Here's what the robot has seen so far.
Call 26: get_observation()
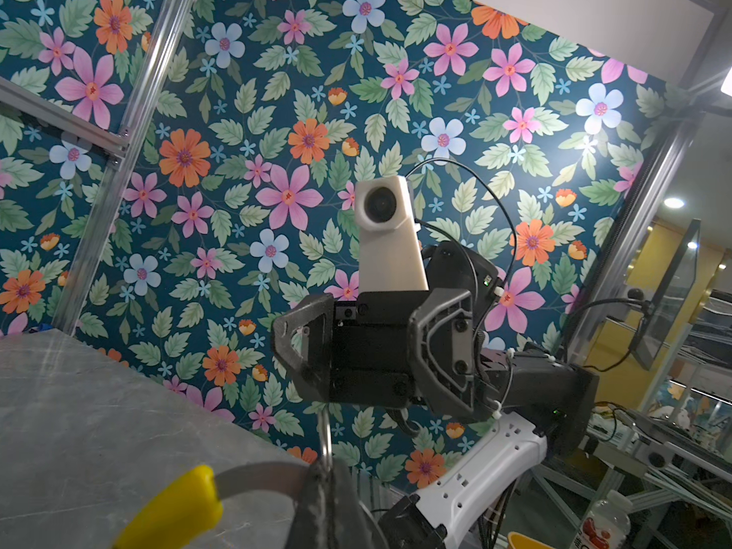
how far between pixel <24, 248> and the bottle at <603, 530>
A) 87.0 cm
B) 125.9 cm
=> B
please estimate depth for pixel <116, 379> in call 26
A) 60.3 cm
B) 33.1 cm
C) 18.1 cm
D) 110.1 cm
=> A
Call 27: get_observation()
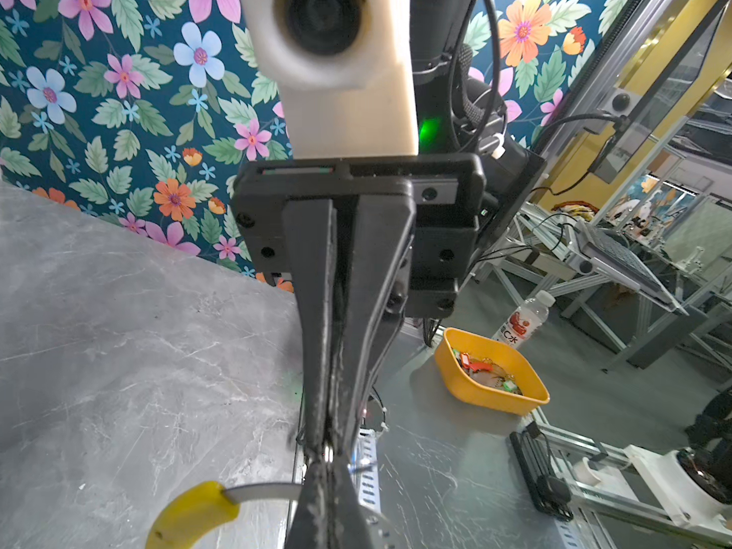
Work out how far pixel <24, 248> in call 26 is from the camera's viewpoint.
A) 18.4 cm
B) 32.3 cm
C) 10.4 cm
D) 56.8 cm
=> D
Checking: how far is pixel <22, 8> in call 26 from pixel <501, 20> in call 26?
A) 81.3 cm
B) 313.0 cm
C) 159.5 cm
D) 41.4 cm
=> A
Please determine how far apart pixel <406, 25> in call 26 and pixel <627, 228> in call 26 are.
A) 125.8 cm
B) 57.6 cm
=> B
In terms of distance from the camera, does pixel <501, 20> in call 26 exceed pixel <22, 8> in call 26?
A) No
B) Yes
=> B
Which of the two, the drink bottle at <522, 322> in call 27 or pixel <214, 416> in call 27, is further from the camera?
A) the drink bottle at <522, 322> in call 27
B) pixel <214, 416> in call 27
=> A
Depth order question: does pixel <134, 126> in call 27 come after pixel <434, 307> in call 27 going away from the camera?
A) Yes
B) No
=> A
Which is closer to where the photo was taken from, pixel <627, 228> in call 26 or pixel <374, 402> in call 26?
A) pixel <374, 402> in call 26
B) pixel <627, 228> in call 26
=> A
